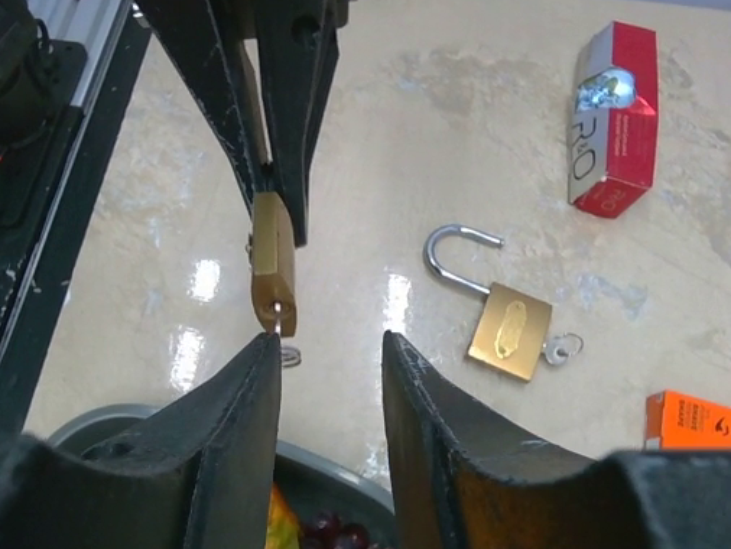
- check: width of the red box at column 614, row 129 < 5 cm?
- No.
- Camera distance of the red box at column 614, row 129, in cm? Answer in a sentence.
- In this image, the depth of the red box at column 614, row 129 is roughly 47.5 cm.
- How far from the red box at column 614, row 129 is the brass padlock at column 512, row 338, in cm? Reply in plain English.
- Straight-line distance, the brass padlock at column 512, row 338 to the red box at column 614, row 129: 20.5 cm.
